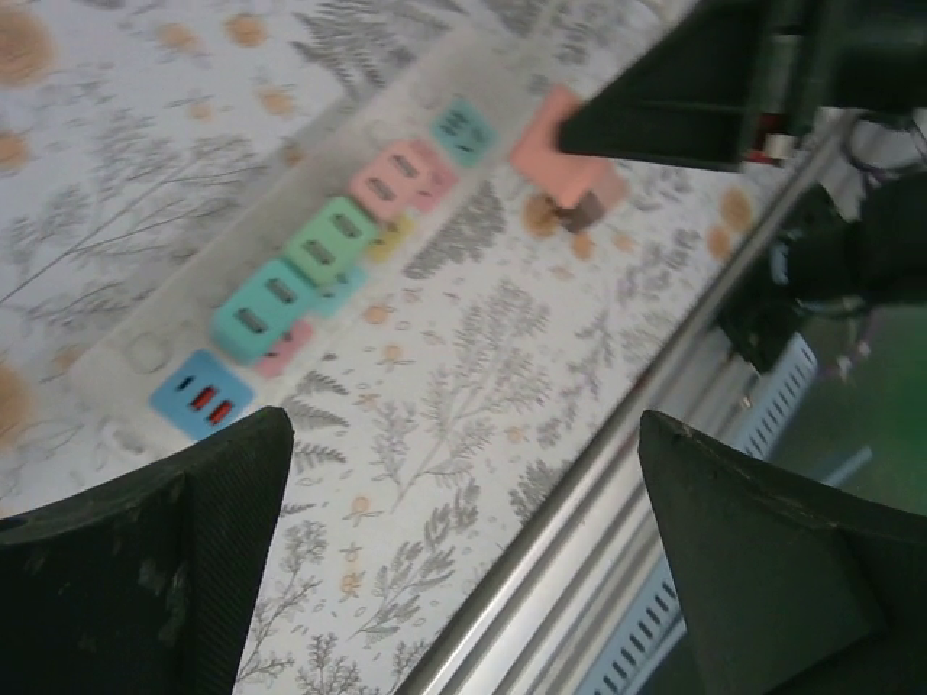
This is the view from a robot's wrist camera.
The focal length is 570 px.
Query: Check the distance from my fingertips to the socket strip seen at (474, 65).
Result: approx. 27.8cm
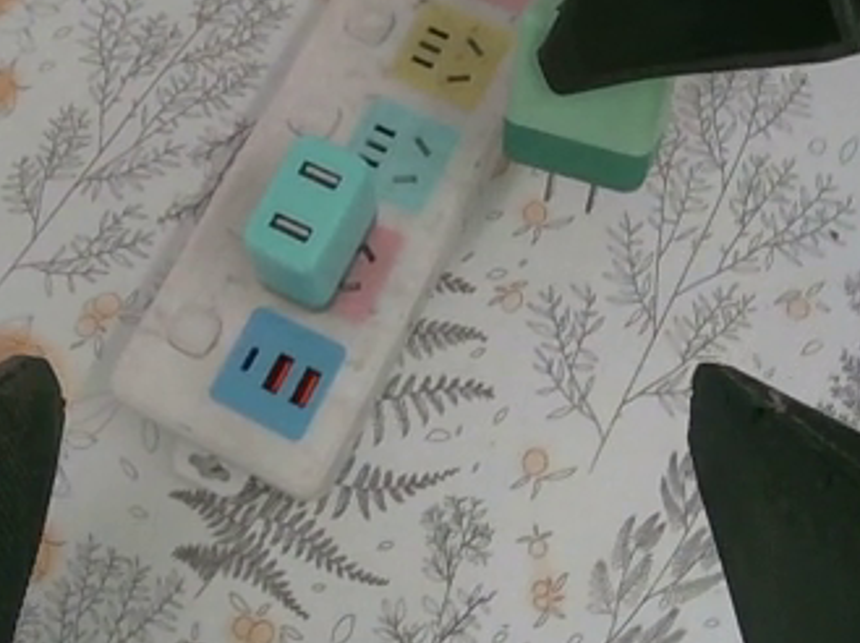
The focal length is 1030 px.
Query: Check the distance from my fingertips to the white power strip seen at (262, 382).
Result: approx. 18.3cm
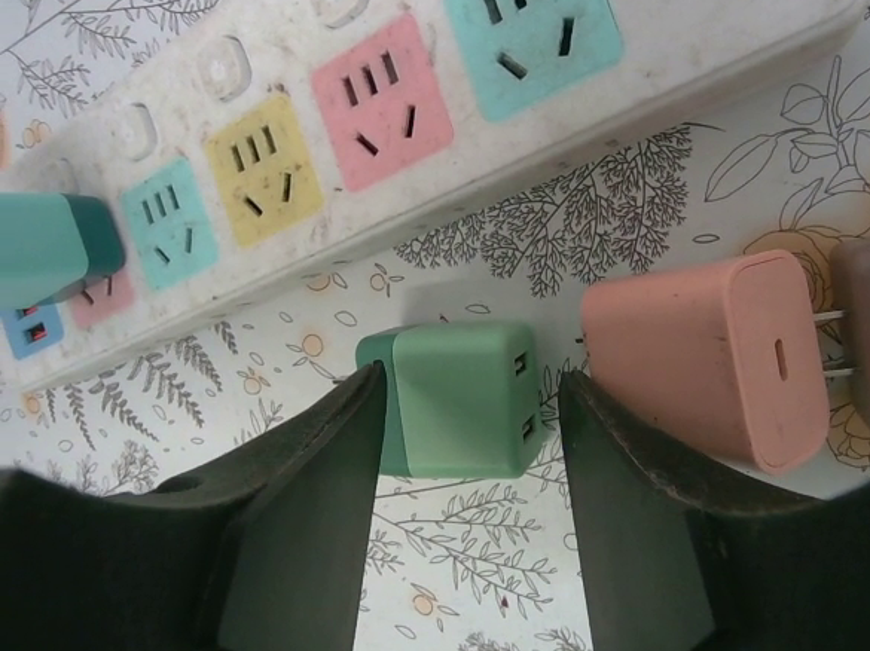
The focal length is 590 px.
Query: Check the distance from my fingertips to the teal plug seen at (61, 244).
Result: approx. 12.9cm
